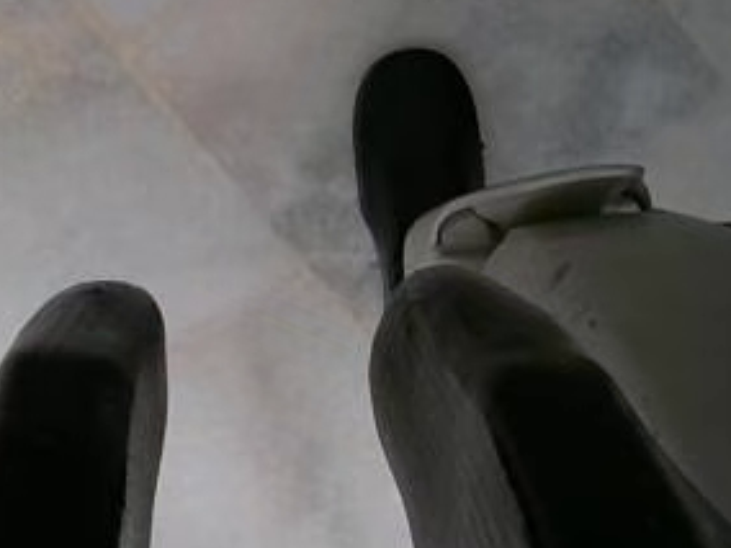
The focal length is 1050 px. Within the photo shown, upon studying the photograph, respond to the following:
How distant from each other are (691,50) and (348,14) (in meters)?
0.20

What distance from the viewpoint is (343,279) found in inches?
25.76

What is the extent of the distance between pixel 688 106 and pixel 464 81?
0.431 feet

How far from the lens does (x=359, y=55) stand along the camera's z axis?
628 mm

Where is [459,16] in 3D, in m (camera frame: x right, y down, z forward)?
(0.054, -0.151, 0.629)

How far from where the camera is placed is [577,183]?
0.928 feet

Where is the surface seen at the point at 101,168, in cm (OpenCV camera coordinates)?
(-16.2, -6.5, 63.1)

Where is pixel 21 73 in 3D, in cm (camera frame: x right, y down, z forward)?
(-20.8, -12.3, 61.7)

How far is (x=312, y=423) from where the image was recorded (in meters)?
0.67

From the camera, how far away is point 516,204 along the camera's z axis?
283 mm

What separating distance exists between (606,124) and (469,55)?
0.296 feet

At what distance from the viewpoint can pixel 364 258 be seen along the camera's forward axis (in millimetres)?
652

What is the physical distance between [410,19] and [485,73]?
0.05 meters

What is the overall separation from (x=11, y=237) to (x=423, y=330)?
1.944ft

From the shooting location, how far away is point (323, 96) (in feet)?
2.07

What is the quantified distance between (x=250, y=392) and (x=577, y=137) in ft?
0.82

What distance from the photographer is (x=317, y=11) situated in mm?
622

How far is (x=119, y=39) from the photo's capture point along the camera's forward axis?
2.024 ft
